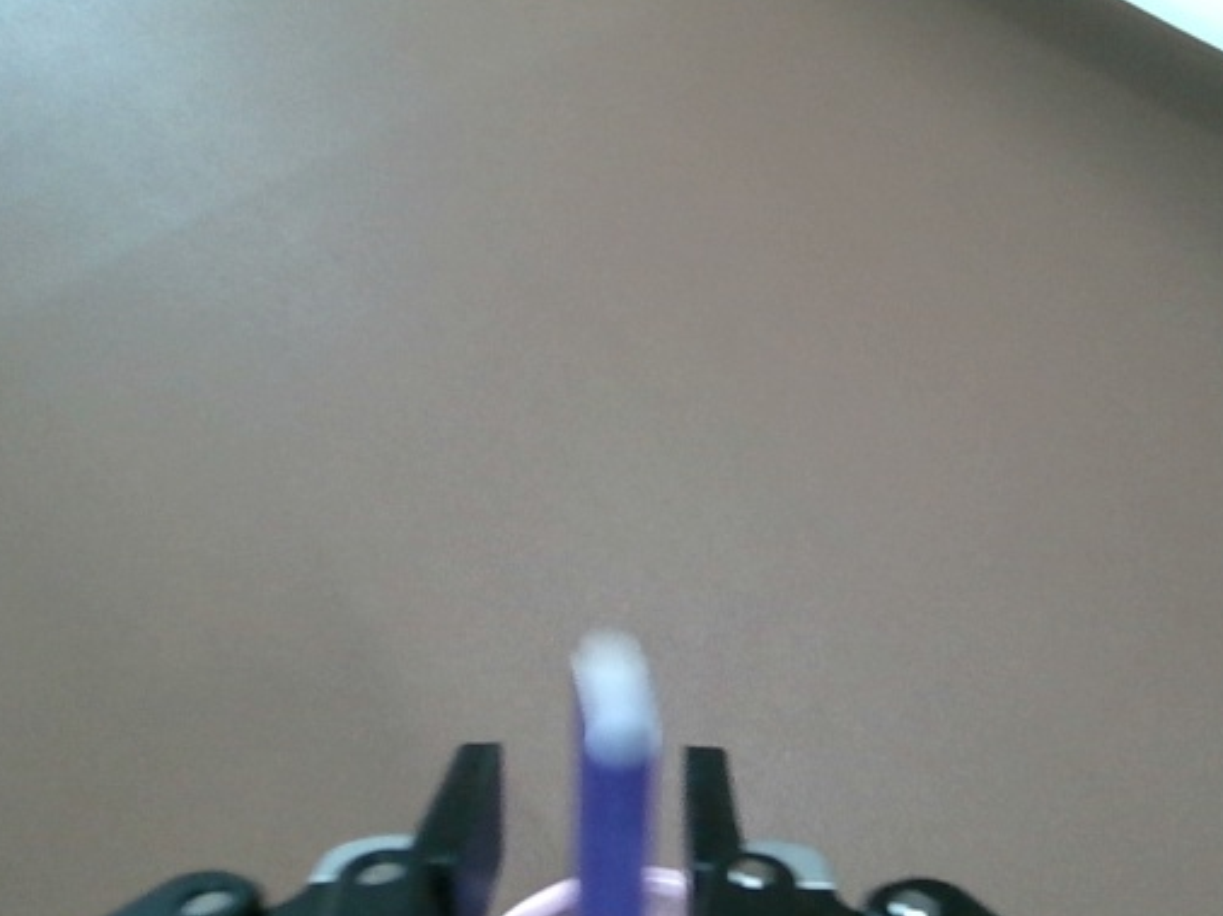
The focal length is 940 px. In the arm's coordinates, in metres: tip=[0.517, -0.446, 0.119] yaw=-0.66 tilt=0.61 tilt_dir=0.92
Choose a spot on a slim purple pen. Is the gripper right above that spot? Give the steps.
Slim purple pen: pixel (612, 856)
Going straight down, the gripper lands at: (589, 802)
Offset right in the picture ≈ 0.004 m
Offset up in the picture ≈ -0.011 m
Picture right, in the arm's axes = (cos(yaw), sin(yaw)) = (cos(-0.66), sin(-0.66)) = (0.790, -0.613)
Picture up, in the arm's axes = (-sin(yaw), cos(yaw)) = (0.613, 0.790)
Move = offset right * picture right + offset up * picture up = 0.004 * (0.790, -0.613) + (-0.011) * (0.613, 0.790) = (-0.004, -0.011) m
Target = tip + move = (0.517, -0.446) + (-0.004, -0.011) = (0.513, -0.457) m
Distance to move = sqrt((-0.004)^2 + (-0.011)^2) = 0.012 m
Lined up (within 0.02 m)? 0.012 < 0.02, so yes
